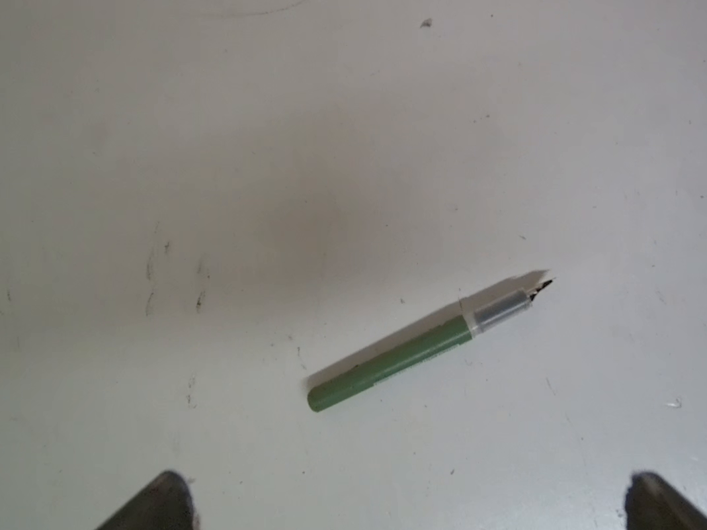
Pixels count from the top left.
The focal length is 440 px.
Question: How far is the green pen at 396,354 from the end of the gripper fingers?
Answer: 0.108 meters.

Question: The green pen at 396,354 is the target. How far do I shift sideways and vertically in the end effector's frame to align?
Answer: 0.005 meters left, 0.044 meters down.

